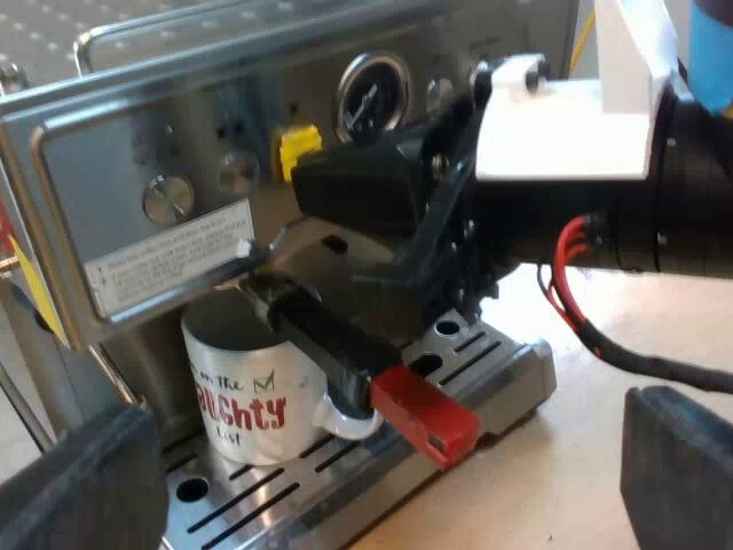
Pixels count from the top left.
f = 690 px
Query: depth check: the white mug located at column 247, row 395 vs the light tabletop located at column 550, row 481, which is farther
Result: The light tabletop.
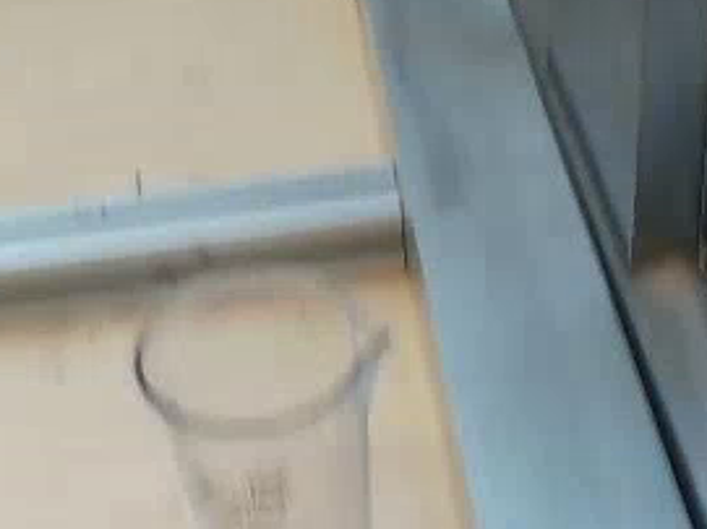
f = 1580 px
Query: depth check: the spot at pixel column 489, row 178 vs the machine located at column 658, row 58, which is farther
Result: The spot at pixel column 489, row 178.
